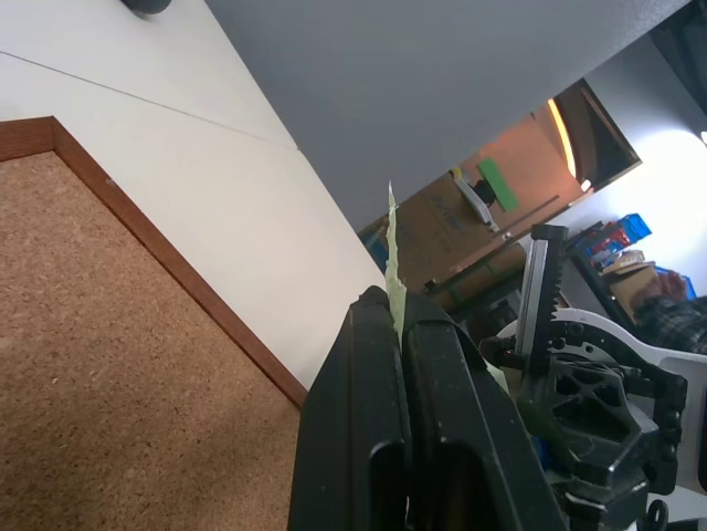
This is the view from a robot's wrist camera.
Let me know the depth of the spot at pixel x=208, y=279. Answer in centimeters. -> About 28.0 cm.
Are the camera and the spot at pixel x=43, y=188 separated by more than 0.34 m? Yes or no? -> no
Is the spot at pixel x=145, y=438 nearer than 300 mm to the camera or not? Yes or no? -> yes
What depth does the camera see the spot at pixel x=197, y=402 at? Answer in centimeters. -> Roughly 20.5 cm from the viewpoint.
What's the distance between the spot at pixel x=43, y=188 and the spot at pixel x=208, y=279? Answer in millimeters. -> Around 105 mm, point to point.
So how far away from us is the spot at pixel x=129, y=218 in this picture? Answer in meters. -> Roughly 0.236 m from the viewpoint.
